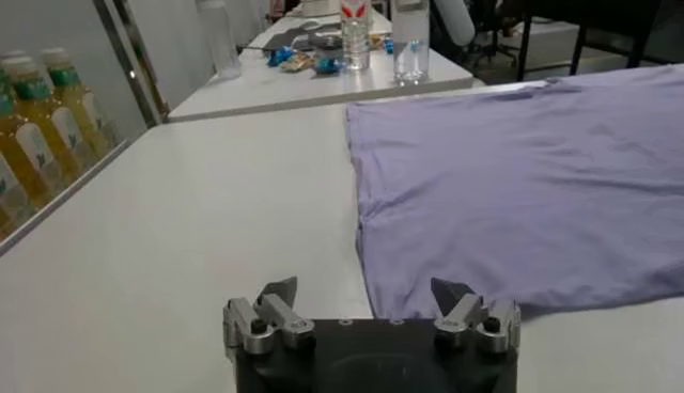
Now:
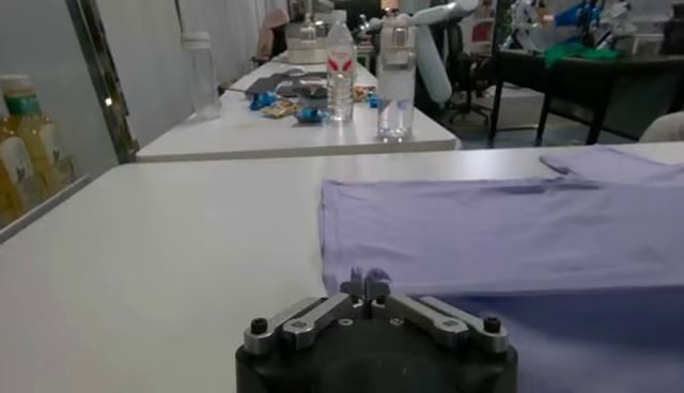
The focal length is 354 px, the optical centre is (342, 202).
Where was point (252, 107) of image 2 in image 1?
[270, 63]
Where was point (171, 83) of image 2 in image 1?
[189, 49]
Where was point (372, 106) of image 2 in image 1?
[388, 52]
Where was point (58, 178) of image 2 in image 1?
[103, 144]
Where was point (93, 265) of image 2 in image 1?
[148, 208]
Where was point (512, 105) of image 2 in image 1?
[543, 41]
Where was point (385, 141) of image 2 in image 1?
[401, 85]
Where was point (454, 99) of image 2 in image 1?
[479, 41]
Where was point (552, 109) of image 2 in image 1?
[587, 42]
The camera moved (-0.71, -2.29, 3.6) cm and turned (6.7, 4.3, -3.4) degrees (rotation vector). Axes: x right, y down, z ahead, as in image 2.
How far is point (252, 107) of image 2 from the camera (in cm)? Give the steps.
Match in image 1: (270, 63)
Lens distortion: small
With the camera's turn undone = (270, 63) rotated by (-6.7, -4.3, 3.4) degrees = (252, 102)
Disparity in y = 102 - 107 = -5 px, too small to triangulate
Estimated depth ≈ 93.0 cm
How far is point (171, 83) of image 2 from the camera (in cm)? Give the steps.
Match in image 1: (189, 49)
Lens distortion: small
With the camera's turn undone = (189, 49) rotated by (-6.7, -4.3, 3.4) degrees = (172, 82)
Disparity in x = 172 - 171 = 1 px, too small to triangulate
Estimated depth ≈ 242.9 cm
